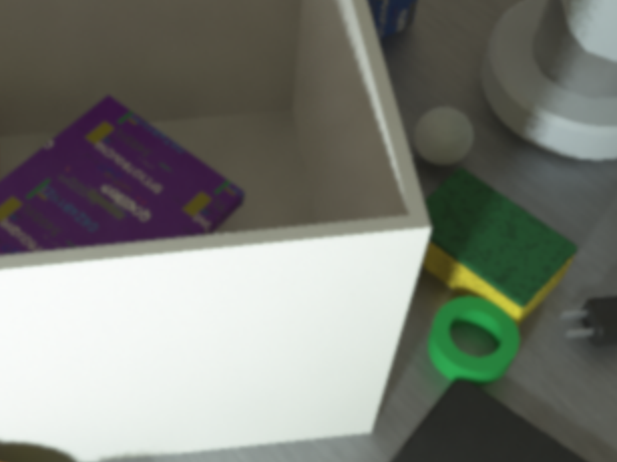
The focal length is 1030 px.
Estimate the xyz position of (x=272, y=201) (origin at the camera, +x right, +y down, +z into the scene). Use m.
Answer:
(-0.025, -0.020, 0.714)

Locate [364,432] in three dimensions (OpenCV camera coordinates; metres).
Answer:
(0.033, 0.120, 0.628)

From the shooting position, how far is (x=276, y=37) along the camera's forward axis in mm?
695

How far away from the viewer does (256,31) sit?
687 millimetres

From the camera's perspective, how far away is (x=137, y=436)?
1.915ft

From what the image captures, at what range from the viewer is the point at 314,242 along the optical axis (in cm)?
44.1

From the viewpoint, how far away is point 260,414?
583 millimetres

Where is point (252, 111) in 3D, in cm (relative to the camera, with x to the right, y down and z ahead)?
(-4.1, -8.8, 75.6)

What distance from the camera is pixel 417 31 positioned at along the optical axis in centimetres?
81.6

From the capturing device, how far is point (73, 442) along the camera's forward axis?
57.7 centimetres

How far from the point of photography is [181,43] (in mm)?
684

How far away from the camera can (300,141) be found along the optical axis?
29.12 inches
